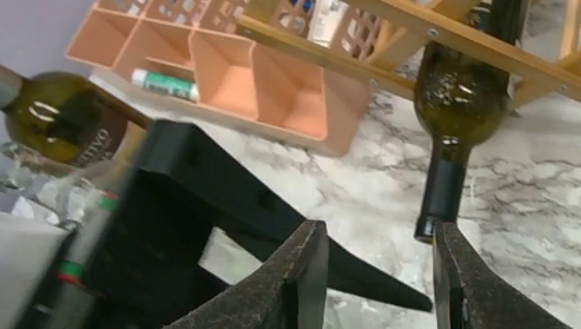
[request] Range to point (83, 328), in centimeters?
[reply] It's 20.9 cm away.
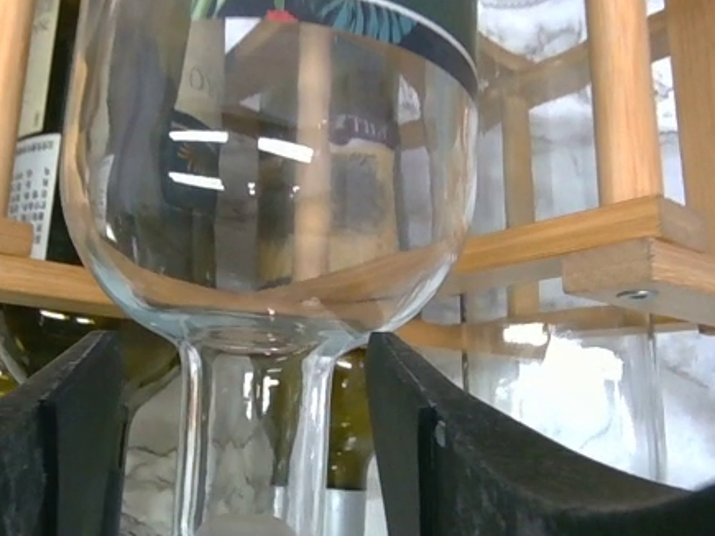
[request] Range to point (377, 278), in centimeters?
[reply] It's 13.5 cm away.
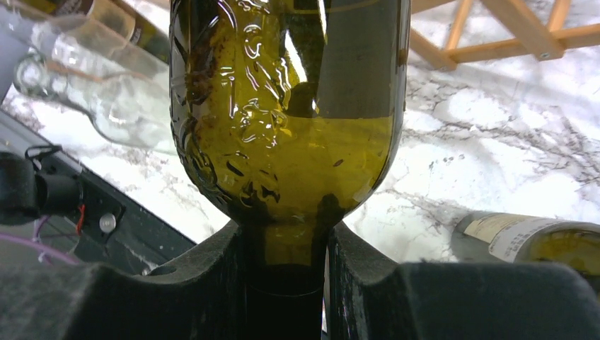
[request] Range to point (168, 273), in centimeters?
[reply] It's 7.0 cm away.
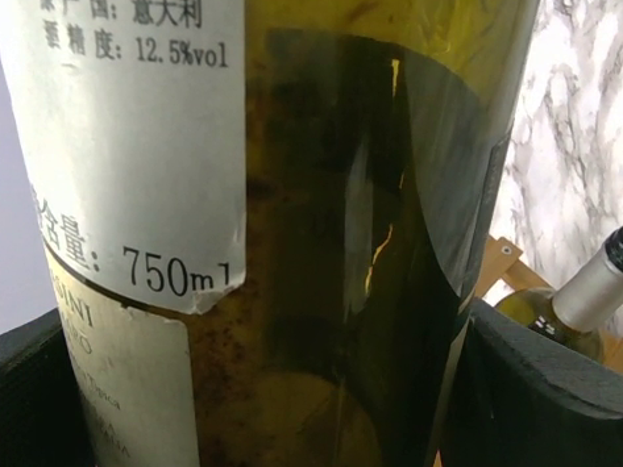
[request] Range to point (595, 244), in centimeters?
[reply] It's 45.6 cm away.
